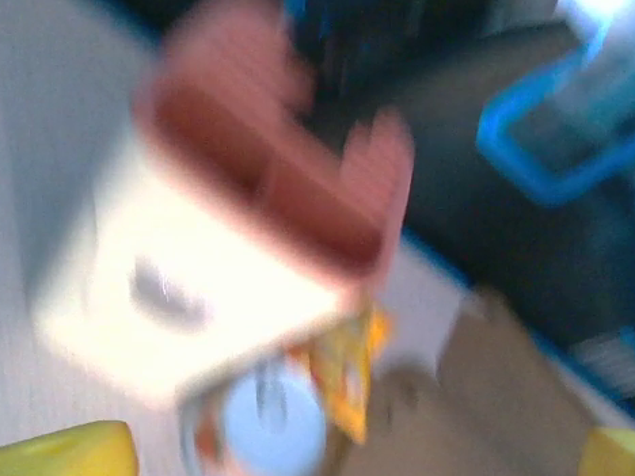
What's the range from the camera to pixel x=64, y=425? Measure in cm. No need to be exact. 32 cm
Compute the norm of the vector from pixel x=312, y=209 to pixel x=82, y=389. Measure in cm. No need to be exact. 20 cm
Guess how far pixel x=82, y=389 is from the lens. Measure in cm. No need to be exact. 33 cm
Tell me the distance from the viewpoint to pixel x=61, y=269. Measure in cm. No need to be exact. 29 cm
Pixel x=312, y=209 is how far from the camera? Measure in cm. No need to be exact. 24 cm
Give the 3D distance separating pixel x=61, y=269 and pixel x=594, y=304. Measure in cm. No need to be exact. 61 cm
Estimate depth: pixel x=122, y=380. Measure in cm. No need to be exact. 35 cm
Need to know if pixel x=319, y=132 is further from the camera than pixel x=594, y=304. No
